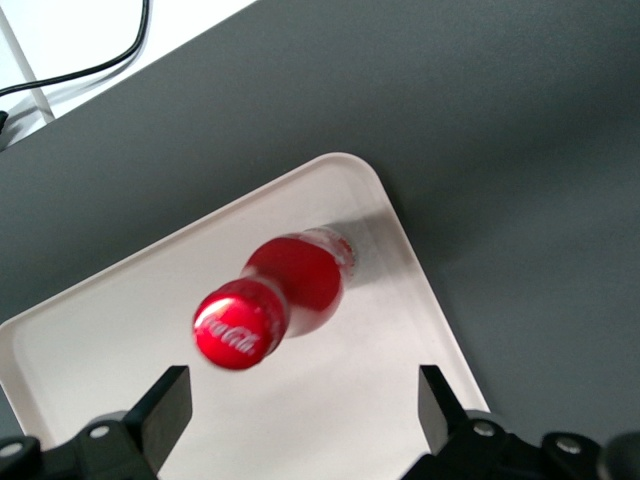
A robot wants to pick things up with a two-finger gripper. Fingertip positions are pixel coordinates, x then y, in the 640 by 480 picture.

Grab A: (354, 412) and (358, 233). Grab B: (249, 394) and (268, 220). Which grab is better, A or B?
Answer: B

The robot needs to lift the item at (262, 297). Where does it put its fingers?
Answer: [[230, 246], [317, 342]]

